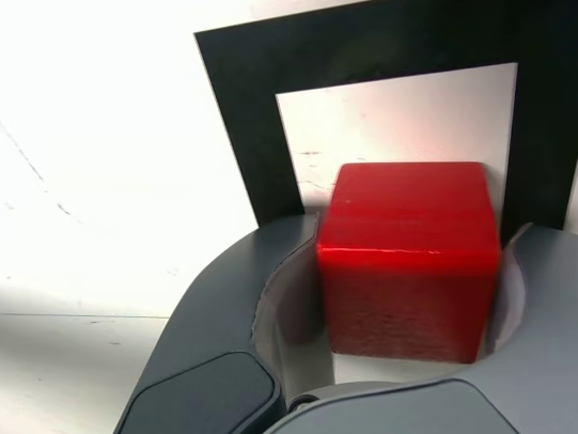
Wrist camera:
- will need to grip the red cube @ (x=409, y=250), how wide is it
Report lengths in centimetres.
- Looks like 4.1 centimetres.
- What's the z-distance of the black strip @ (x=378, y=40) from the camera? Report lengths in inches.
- Somewhere near 4.0 inches.
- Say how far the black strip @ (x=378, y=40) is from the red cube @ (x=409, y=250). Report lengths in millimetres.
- approx 52 millimetres
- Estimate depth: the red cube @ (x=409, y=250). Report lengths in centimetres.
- About 9.4 centimetres from the camera.
